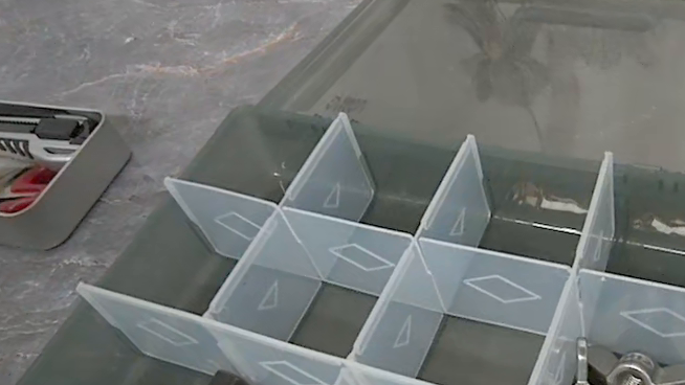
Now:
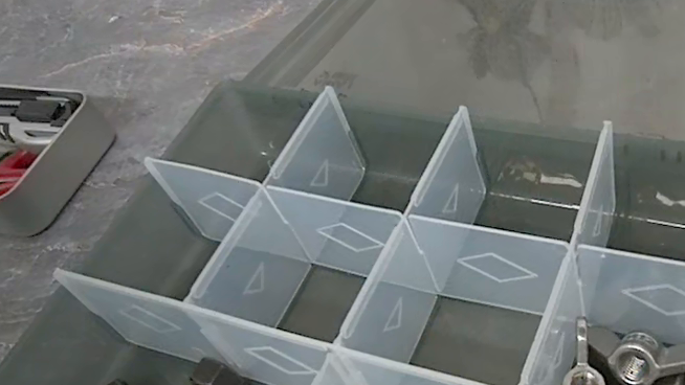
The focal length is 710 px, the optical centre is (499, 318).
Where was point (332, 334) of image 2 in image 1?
[345, 349]
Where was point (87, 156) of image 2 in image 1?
[103, 173]
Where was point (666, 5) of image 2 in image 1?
[664, 40]
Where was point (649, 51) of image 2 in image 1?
[648, 84]
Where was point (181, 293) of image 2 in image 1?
[200, 308]
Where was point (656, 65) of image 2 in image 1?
[654, 97]
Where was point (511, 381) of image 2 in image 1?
out of view
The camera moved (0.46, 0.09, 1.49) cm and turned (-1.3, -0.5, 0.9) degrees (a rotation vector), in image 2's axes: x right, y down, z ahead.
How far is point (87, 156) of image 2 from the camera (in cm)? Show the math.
In image 1: (103, 173)
Lens distortion: small, but non-square pixels can throw off triangulation
Depth by eye ≈ 43.9 cm
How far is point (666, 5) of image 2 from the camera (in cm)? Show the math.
In image 1: (664, 40)
Lens distortion: small, but non-square pixels can throw off triangulation
Depth by eye ≈ 41.9 cm
